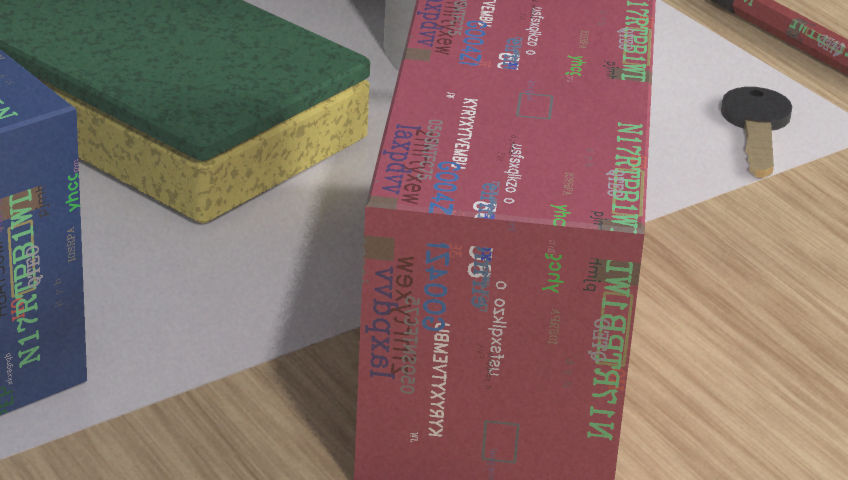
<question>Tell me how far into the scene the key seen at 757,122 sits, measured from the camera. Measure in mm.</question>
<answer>657</answer>
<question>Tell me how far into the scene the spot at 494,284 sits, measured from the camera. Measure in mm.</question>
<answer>479</answer>
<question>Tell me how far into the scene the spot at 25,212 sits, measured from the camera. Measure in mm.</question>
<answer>503</answer>
